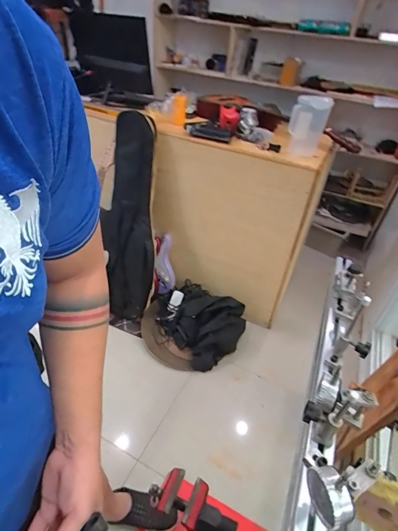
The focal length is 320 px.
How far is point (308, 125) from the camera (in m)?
1.260
